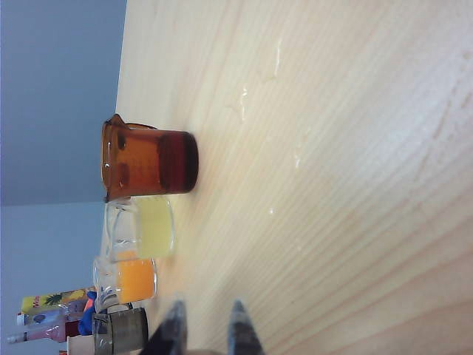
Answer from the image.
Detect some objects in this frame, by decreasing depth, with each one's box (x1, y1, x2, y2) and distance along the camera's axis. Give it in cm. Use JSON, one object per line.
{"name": "pink bottle", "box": [7, 316, 78, 344], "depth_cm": 123.5}
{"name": "clear plastic bottle", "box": [17, 307, 65, 326], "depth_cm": 109.4}
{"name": "blue object", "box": [78, 291, 97, 336], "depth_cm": 89.1}
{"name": "glass of orange juice", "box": [93, 257, 157, 312], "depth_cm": 36.5}
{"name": "glass of yellow liquid", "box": [104, 196, 174, 261], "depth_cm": 30.4}
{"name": "amber glass pitcher", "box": [101, 114, 199, 202], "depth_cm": 23.2}

